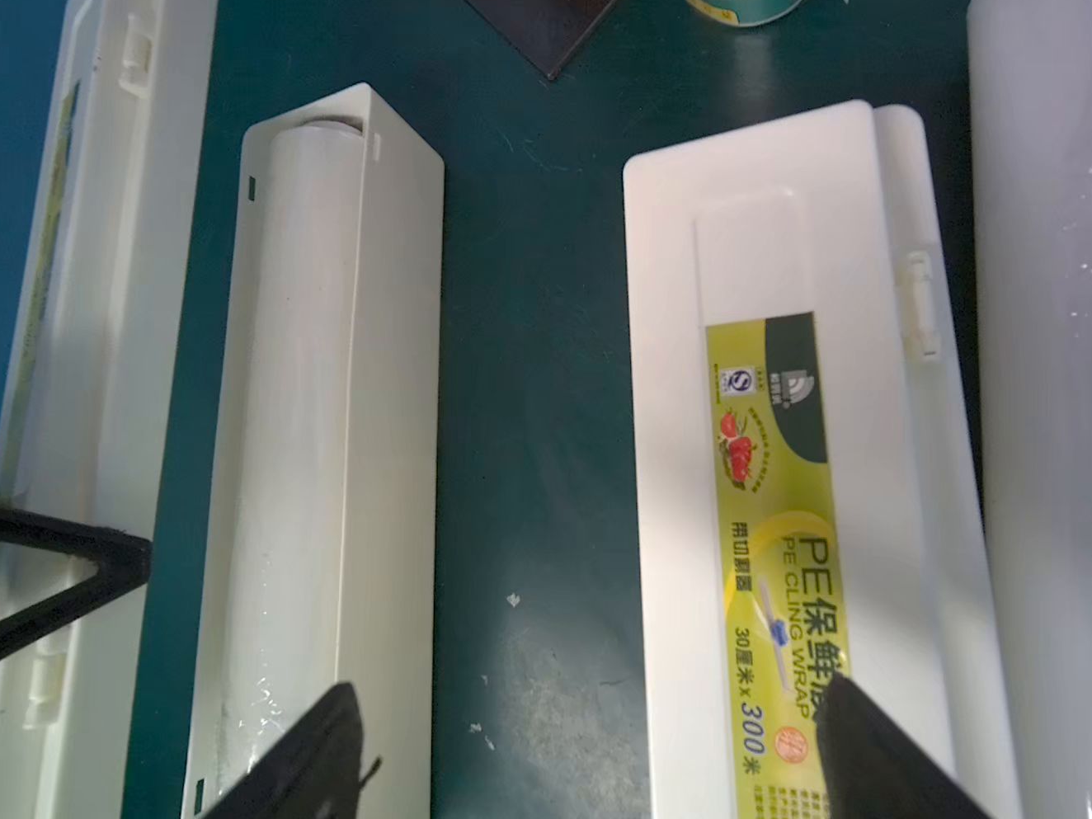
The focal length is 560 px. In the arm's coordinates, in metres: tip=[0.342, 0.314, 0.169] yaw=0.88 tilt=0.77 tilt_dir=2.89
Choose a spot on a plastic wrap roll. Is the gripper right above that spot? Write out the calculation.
Plastic wrap roll: pixel (300, 419)
Spot straight below the gripper: (671, 656)
Gap right in the image ≈ -0.172 m
Gap up in the image ≈ 0.079 m
Image right, in the arm's axes = (cos(yaw), sin(yaw)) = (cos(0.88), sin(0.88)) = (0.637, 0.771)
Image up, in the arm's axes = (-sin(yaw), cos(yaw)) = (-0.771, 0.637)
Move = gap right * image right + gap up * image up = -0.172 * (0.637, 0.771) + 0.079 * (-0.771, 0.637) = (-0.170, -0.082) m
Target = tip + move = (0.342, 0.314) + (-0.170, -0.082) = (0.172, 0.232) m
Distance to move = sqrt((-0.170)^2 + (-0.082)^2) = 0.189 m
Lined up (within 0.02 m)? 0.189 >= 0.02, so no
